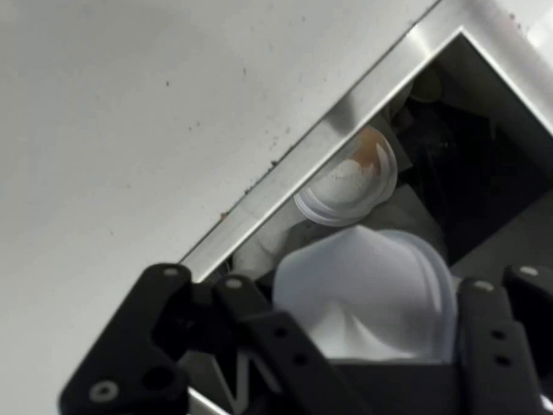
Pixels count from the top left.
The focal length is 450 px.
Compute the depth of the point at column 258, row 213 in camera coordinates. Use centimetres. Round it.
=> 25 centimetres.
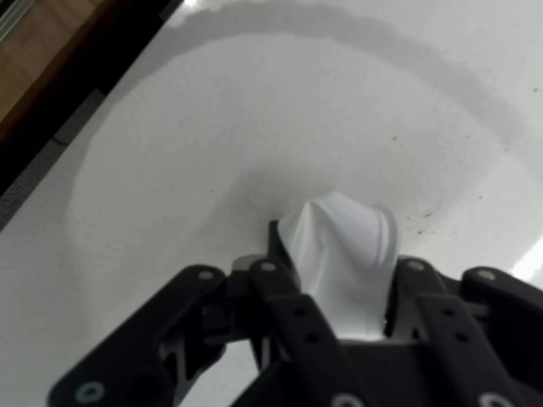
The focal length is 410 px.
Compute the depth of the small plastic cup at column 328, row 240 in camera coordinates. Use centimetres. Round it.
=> 15 centimetres.
